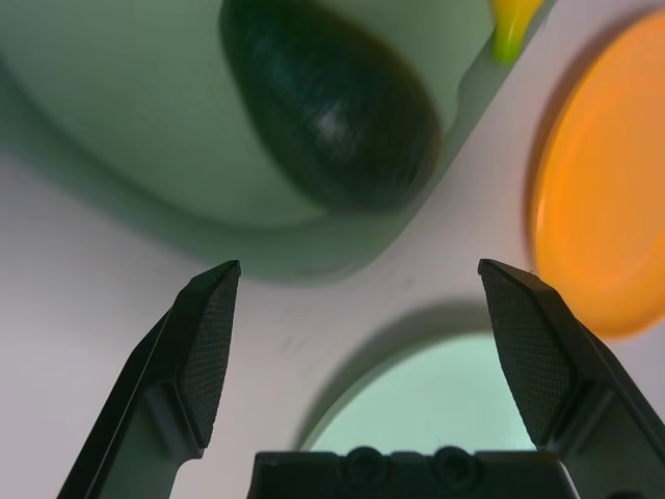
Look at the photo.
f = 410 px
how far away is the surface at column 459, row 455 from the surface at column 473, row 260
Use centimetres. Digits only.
17.4
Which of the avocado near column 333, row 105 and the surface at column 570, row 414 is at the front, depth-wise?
surface at column 570, row 414
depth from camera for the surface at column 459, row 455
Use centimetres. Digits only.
6.3
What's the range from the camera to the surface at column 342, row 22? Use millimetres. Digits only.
165
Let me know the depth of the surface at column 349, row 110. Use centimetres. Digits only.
15.8
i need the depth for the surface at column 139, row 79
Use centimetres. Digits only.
15.3
